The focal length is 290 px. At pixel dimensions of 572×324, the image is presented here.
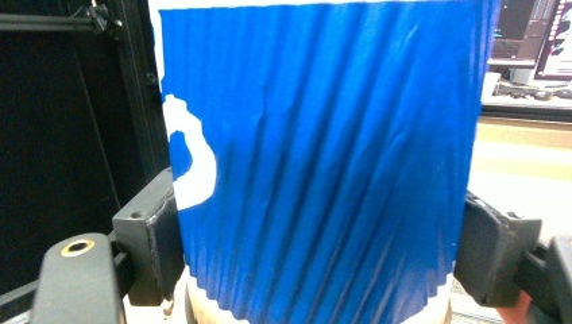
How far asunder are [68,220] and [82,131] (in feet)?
1.050

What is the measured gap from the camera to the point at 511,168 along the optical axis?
4.122 feet

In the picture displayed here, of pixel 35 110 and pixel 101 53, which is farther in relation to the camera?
pixel 101 53

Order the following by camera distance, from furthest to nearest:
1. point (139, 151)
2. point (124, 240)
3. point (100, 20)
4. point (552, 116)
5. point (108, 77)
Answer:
point (139, 151) > point (108, 77) > point (100, 20) > point (552, 116) > point (124, 240)

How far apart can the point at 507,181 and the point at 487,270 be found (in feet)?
5.011

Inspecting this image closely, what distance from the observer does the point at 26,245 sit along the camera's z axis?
91.2cm

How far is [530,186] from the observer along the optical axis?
4.117 ft

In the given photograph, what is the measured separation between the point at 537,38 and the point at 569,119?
0.787 meters

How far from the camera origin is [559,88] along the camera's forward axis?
52.14 inches

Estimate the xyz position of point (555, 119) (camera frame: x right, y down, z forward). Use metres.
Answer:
(0.773, -0.121, 0.834)

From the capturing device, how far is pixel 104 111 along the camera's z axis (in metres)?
1.108

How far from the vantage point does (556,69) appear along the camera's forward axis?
1.369m

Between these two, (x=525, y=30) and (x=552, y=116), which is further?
(x=525, y=30)

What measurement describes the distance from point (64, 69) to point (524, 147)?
176.0 cm

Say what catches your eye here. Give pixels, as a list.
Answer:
- cup [324, 155]

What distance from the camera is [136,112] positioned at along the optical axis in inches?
46.24

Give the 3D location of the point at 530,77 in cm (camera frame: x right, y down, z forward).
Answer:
(118.8, -40.6, 140.6)

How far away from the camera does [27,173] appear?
35.27 inches
